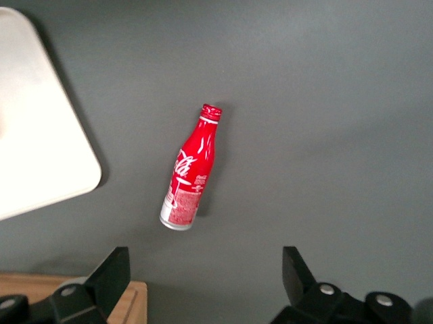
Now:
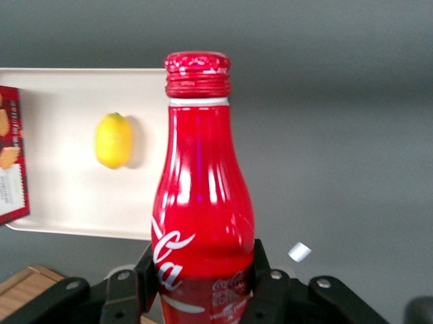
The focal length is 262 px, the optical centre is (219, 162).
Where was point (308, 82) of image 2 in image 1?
out of view
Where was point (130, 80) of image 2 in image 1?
out of view
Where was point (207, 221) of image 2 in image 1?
moved
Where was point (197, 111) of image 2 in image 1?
moved
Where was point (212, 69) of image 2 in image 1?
moved
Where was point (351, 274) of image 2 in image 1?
[236, 163]
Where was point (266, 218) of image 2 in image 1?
[134, 141]
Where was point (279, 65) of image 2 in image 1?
out of view
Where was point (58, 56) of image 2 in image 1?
out of view
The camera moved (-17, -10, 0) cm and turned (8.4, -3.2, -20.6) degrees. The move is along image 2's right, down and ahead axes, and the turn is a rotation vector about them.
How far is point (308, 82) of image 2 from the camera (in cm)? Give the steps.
Match in image 1: out of view, so can't triangulate
Depth ≈ 37.4 cm
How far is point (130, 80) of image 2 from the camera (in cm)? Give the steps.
Match in image 1: out of view, so can't triangulate
Depth ≈ 39.5 cm
